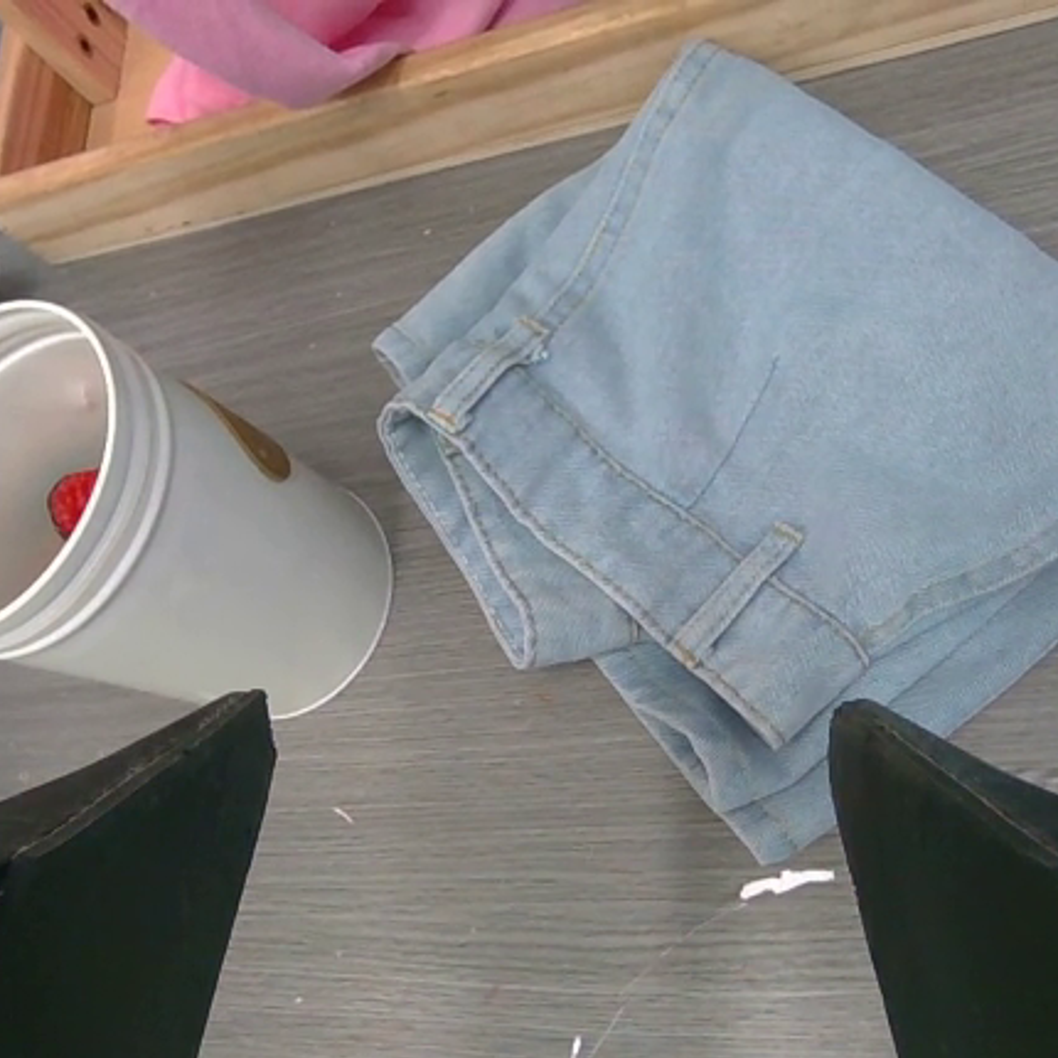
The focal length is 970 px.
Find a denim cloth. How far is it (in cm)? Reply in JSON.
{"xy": [761, 431], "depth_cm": 34.3}
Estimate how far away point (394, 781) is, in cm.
37.5
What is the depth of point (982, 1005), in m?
0.10
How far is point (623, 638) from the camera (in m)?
0.33
